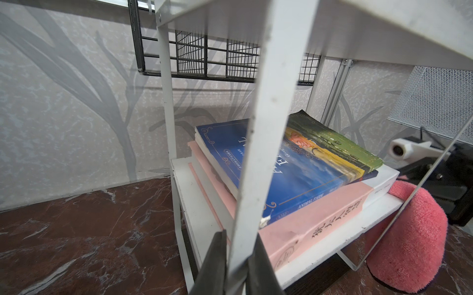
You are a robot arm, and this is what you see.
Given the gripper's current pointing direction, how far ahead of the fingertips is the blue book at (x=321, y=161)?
Approx. 109 millimetres.
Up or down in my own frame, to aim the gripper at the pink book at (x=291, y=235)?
It's down in the gripper's frame.
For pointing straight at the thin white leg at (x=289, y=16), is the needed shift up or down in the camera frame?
Move up in the image.
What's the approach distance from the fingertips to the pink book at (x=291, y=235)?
About 26 millimetres, forward only.
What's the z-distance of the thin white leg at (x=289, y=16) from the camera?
Estimated at 37 millimetres.
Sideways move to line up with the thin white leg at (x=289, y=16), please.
That's 12 millimetres to the right.
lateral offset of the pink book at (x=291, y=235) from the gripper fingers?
It comes to 45 millimetres to the right.
